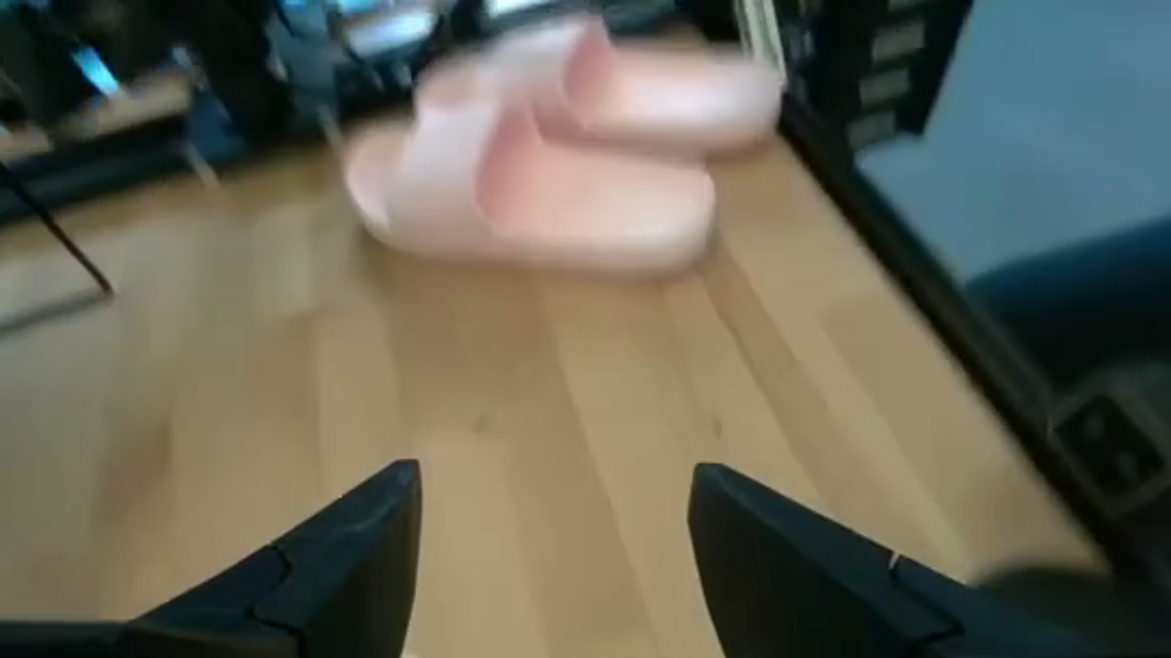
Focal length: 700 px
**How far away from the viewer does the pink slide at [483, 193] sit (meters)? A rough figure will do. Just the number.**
0.42

